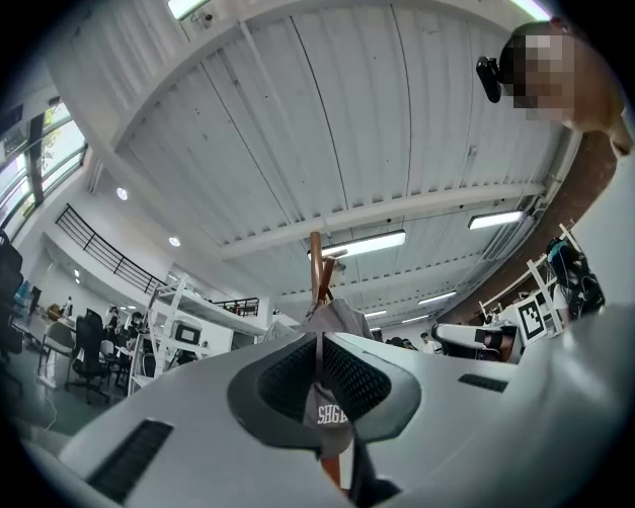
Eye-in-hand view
1. Is the camera closer to the pole at x=314, y=264 than to the surface at x=391, y=295?
yes
2. What depth would a depth sensor at the camera report for the surface at x=226, y=349 (m)? Leave out the unit.
3.63
3. The surface at x=291, y=213 — depth (m)? Leave out the unit.
1.78
